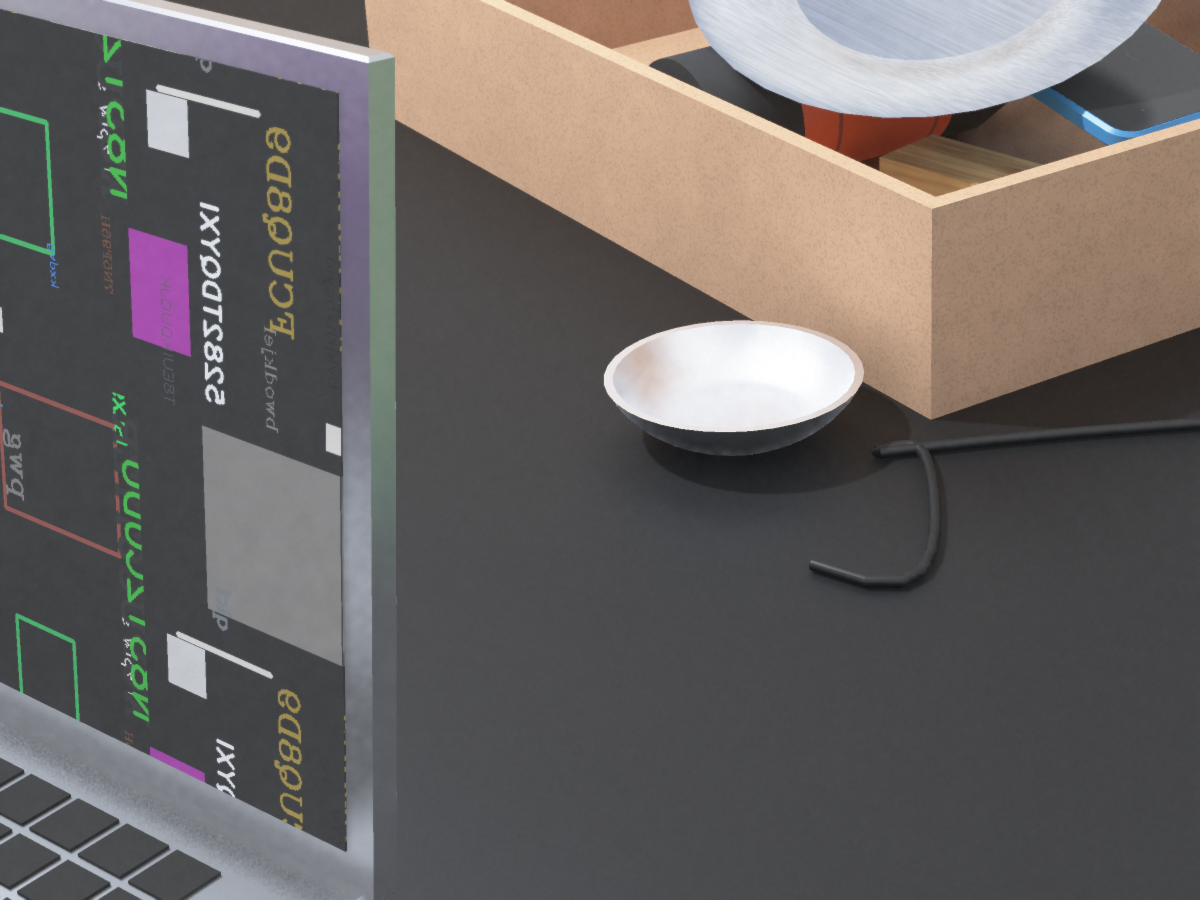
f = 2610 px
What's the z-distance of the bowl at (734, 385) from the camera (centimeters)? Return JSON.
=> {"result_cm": 88.8}
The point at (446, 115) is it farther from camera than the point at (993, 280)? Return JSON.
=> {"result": true}
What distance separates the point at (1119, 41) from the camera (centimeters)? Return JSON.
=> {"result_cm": 98.2}
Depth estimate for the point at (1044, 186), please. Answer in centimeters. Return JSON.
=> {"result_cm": 85.6}
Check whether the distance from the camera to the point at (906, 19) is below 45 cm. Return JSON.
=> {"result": false}
